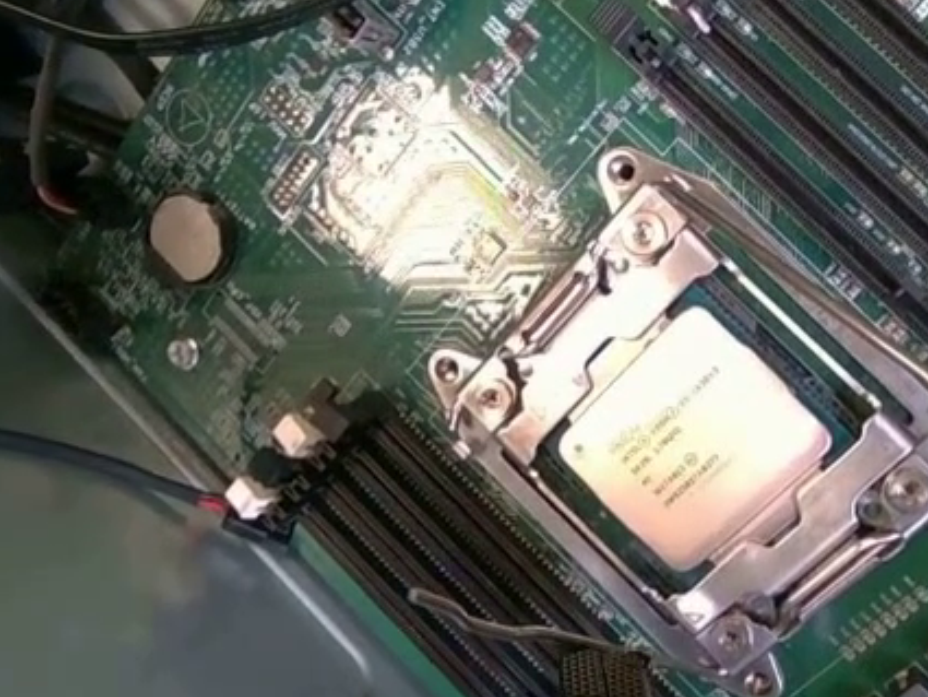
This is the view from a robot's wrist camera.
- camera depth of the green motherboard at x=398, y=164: 18.3cm
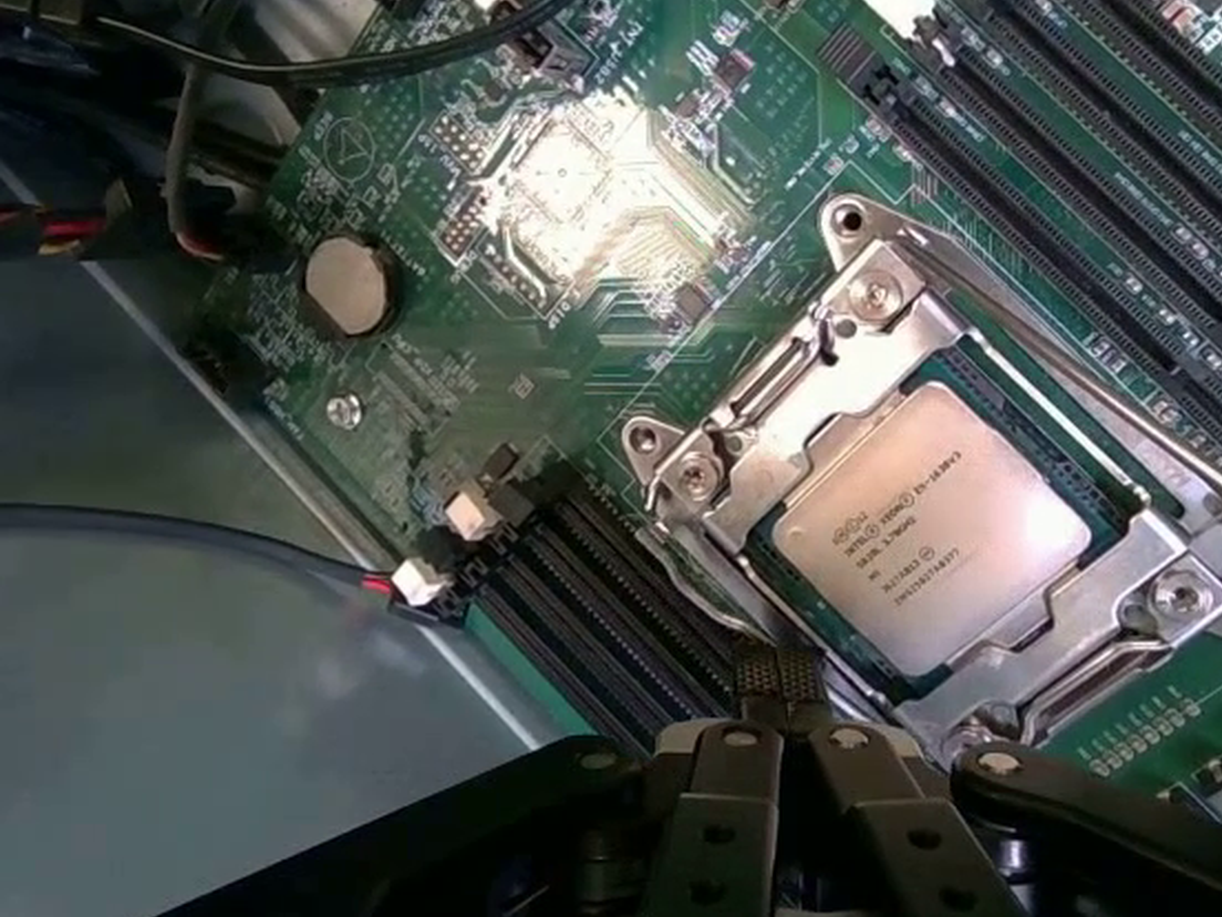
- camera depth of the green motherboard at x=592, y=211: 16.3cm
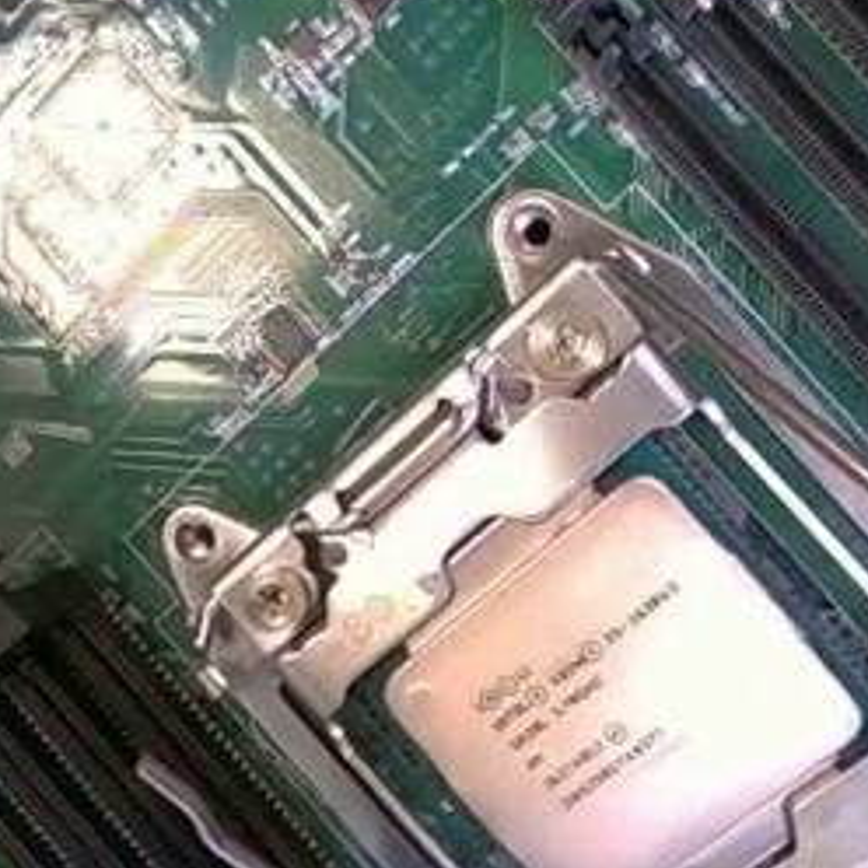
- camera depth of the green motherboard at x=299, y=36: 16.1cm
